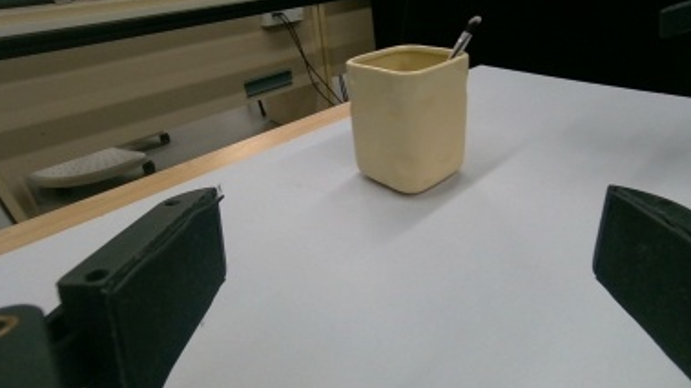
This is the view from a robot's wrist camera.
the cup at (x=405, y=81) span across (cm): 9.7
